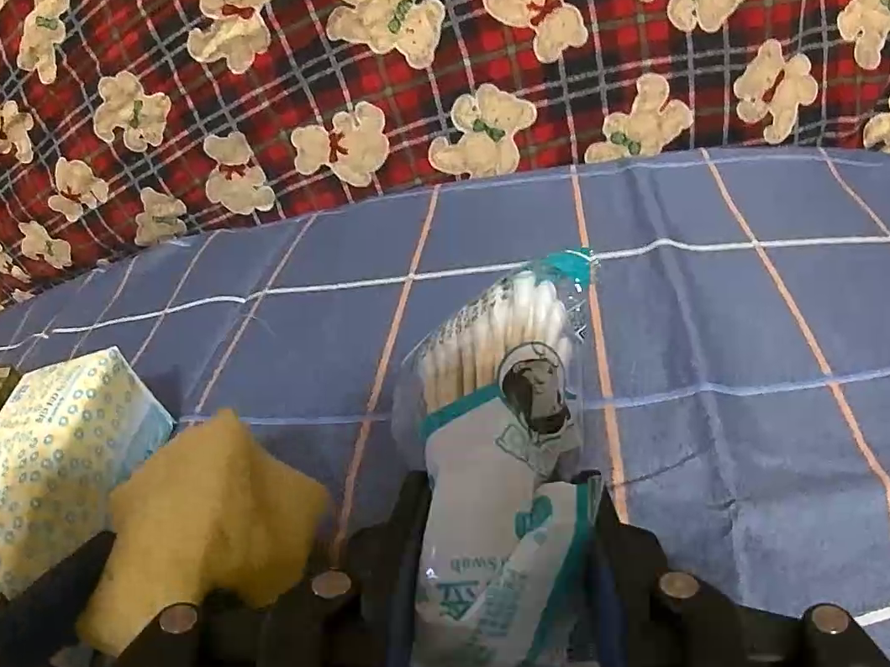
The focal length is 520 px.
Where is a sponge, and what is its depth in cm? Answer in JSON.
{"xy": [210, 511], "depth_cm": 9.8}
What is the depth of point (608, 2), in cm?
24.9
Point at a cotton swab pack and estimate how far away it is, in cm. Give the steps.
Pixel: (486, 394)
Edges: (432, 490), (597, 486)
Apparent span = √((597 - 432)² + (490 - 486)²) = 165 px
Real span ≈ 3.2 cm
Depth = focal length × real span / apparent span = 520 × 3.2 / 165 = 10.1 cm
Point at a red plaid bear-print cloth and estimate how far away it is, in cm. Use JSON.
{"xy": [122, 14], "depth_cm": 21.5}
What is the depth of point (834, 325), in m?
0.18
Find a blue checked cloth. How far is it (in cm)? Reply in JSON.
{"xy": [860, 386], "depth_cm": 15.9}
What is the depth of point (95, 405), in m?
0.15
